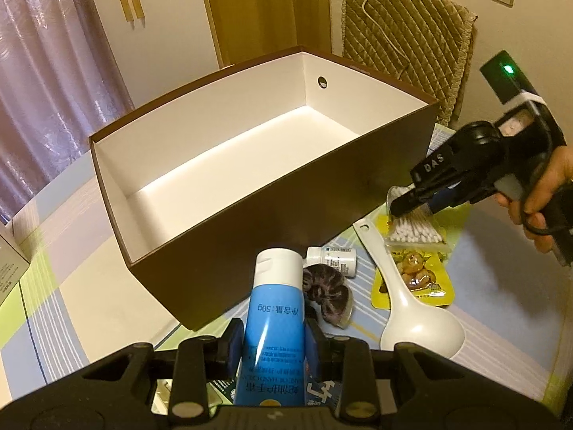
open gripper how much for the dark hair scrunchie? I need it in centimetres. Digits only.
3

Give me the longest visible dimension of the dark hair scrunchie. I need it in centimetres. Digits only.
6

